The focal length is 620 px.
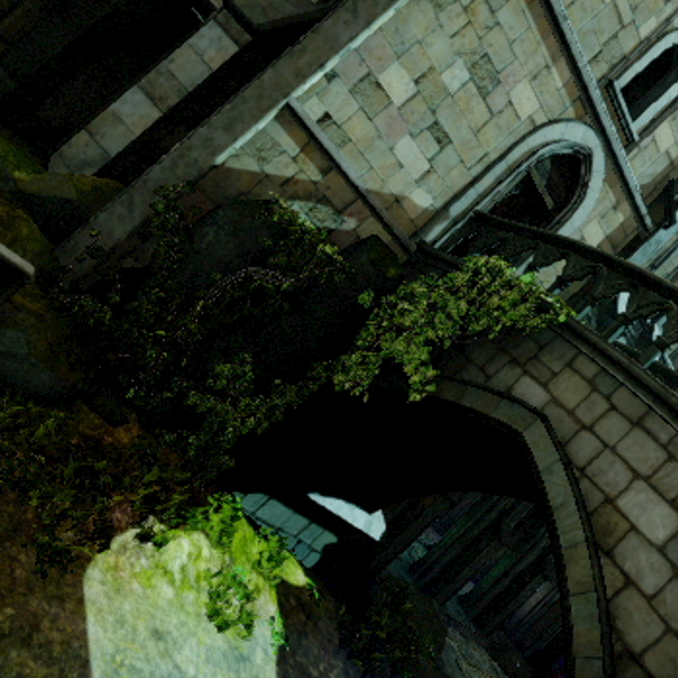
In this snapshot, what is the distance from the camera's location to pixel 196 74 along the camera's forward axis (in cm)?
1051

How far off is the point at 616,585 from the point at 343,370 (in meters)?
5.71

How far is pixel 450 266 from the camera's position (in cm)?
1028

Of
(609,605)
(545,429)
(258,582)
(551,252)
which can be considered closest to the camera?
(609,605)

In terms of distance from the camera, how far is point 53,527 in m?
7.79

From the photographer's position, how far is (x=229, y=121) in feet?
30.5

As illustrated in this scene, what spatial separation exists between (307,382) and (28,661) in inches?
196

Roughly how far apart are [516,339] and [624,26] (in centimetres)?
695

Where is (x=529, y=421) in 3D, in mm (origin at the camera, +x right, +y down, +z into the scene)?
(2420, 1018, 7506)

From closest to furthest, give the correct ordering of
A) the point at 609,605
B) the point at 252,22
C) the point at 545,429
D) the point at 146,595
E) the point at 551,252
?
the point at 609,605, the point at 545,429, the point at 146,595, the point at 551,252, the point at 252,22

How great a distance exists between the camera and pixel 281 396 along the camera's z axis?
10322 mm

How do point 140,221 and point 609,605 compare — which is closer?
point 609,605

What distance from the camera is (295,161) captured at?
9866 mm

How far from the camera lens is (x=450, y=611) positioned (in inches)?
760

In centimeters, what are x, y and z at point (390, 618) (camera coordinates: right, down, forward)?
(134, 646, 1482)

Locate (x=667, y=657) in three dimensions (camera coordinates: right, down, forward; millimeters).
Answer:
(2954, 2848, 5266)

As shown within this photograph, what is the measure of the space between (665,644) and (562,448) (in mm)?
2245

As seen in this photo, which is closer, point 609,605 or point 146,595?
point 609,605

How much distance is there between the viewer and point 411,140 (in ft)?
33.7

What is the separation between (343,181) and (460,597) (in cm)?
1623

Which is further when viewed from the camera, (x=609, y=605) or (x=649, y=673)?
(x=609, y=605)

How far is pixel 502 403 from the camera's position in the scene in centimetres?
793

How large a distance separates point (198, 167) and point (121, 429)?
3829 millimetres
